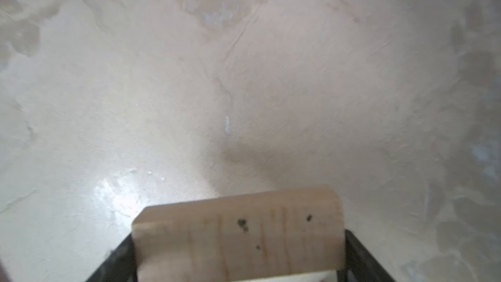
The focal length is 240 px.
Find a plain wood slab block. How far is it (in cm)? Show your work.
Pixel: (267, 234)
Edges: (135, 250), (343, 225)
Size in pixels = √((343 − 135)² + (250 − 225)²) = 209 px
True size ≈ 7.3 cm
Distance = focal length × true size ÷ size in pixels = 240 × 7.3 ÷ 209 = 8.4 cm
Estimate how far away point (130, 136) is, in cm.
13.9
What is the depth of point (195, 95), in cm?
13.6
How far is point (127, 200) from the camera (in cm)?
13.9
